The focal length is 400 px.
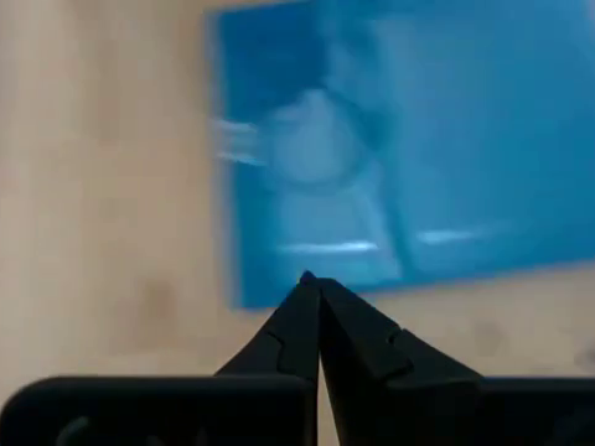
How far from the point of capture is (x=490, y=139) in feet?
0.571

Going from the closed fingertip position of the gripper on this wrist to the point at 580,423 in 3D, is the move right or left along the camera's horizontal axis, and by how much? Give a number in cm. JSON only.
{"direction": "right", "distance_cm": 2.0}

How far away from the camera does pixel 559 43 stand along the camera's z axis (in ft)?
0.608

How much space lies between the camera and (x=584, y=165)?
0.557 ft

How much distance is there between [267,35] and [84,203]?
11.5cm

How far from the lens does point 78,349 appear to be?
0.155m

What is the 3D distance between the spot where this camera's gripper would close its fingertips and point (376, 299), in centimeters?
5.5

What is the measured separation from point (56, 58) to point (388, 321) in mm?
203

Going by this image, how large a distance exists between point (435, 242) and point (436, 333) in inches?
1.40

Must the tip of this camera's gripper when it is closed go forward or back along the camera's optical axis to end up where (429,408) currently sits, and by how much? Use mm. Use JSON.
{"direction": "back", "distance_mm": 64}

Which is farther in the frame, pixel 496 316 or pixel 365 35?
pixel 365 35

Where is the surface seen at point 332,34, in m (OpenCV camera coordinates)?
(0.016, -0.089, 0.190)

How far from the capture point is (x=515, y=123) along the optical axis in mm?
176

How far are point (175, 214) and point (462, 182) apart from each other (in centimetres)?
12.2

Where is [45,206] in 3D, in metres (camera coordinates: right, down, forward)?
(-0.112, -0.007, 0.172)

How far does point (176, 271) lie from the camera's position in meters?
0.163

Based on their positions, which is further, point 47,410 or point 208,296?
point 208,296

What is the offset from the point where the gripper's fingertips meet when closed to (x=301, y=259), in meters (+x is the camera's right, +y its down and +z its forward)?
(-0.004, -0.004, 0.053)

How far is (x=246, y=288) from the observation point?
0.526ft

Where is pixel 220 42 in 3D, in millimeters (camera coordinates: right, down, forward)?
(-37, -87, 191)

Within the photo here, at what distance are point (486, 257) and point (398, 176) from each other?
47 mm

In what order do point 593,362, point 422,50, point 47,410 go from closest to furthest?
1. point 47,410
2. point 593,362
3. point 422,50

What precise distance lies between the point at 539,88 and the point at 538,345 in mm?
109

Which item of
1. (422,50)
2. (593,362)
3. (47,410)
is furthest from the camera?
(422,50)

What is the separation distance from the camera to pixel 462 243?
163 millimetres

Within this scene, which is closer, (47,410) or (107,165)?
(47,410)

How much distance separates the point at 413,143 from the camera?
0.175 m
